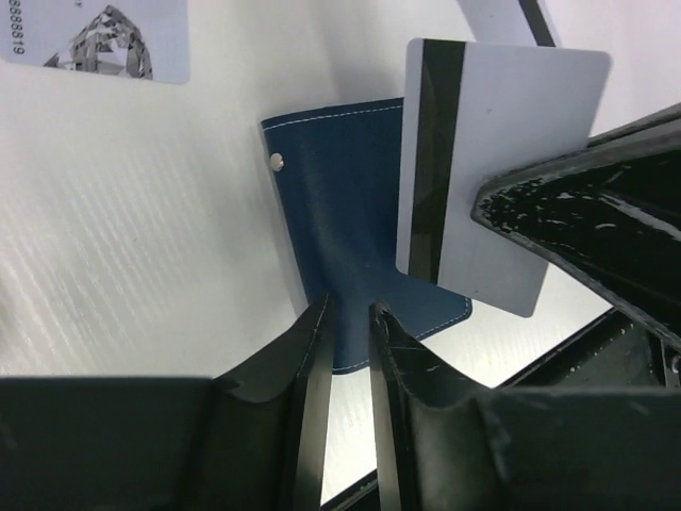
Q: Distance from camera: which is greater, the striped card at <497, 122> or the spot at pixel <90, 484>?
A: Farther: the striped card at <497, 122>
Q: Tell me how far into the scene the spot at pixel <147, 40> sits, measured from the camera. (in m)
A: Looks like 0.14 meters.
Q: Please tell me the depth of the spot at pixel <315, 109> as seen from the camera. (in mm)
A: Its depth is about 156 millimeters.
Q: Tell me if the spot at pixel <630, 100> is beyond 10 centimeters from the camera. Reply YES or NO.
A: YES
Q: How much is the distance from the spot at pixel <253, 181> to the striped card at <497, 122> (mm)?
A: They're about 91 millimeters apart.
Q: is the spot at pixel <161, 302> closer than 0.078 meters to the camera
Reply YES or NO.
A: NO
